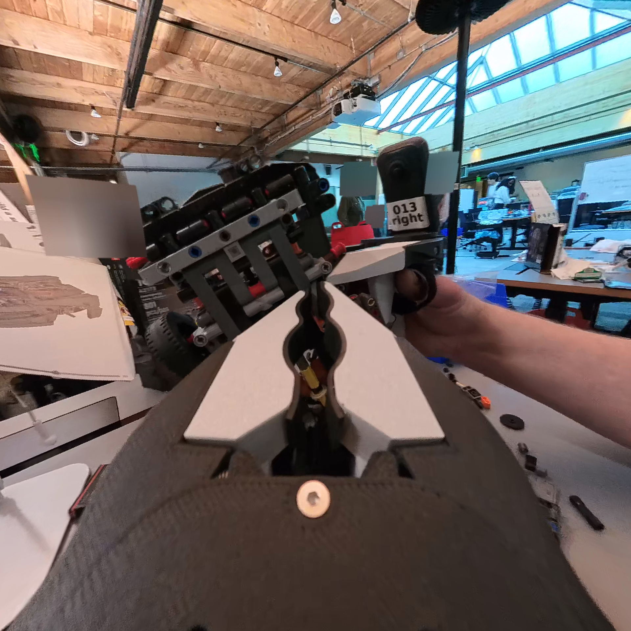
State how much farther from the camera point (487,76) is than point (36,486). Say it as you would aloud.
one hundred eighty-one inches
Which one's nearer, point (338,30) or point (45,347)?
point (45,347)
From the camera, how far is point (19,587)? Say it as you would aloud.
eight inches
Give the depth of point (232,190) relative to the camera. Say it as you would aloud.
five inches
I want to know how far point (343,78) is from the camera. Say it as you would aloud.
one hundred seventy-one inches
